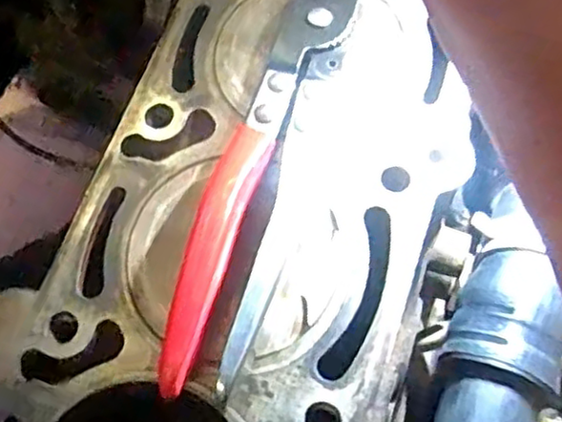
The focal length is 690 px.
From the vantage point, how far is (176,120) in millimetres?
284

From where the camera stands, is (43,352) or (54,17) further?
(54,17)

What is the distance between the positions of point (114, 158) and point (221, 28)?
7.7cm

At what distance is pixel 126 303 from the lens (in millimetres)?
255

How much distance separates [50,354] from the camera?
250 mm

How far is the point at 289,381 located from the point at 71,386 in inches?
3.08

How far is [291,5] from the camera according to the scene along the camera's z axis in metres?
0.299

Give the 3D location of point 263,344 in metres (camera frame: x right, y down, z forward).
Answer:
(-0.006, 0.047, 0.245)

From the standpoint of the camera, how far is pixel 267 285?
0.252 metres

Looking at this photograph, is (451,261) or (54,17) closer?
(451,261)

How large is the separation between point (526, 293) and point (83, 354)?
164mm

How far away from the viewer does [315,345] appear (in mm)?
245

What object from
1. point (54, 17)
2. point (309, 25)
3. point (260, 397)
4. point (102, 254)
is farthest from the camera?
point (54, 17)

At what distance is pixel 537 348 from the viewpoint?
249 millimetres

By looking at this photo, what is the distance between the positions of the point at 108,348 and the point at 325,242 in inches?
3.51

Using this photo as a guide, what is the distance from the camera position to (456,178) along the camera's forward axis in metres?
0.267

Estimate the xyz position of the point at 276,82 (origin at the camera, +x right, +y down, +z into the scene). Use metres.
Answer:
(-0.002, -0.052, 0.274)

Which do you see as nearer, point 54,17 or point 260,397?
point 260,397

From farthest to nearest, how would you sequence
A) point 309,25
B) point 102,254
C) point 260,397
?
point 309,25 → point 102,254 → point 260,397

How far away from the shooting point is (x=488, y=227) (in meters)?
0.277

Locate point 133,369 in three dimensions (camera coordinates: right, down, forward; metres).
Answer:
(-0.053, 0.057, 0.246)

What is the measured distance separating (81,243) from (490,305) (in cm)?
15.7

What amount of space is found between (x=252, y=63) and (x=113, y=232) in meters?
0.092
